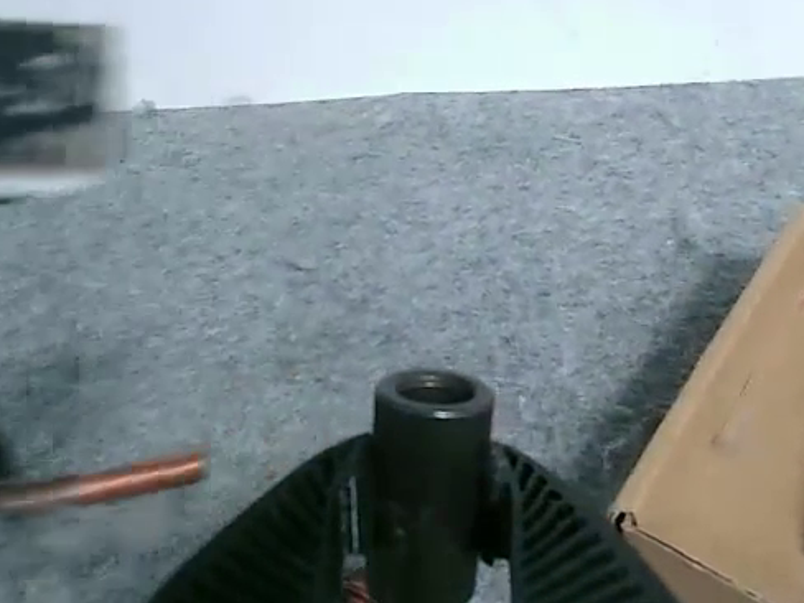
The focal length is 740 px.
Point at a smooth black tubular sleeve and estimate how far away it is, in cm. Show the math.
Location: (424, 476)
Edges: (362, 486), (479, 501)
Size in the image = √((479 - 362)² + (501 - 486)²) = 118 px
Physical size ≈ 1.9 cm
Depth = focal length × physical size / size in the image = 740 × 1.9 / 118 = 11.9 cm
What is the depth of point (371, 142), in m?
0.41
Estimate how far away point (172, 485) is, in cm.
23.4
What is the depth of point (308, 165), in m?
0.40
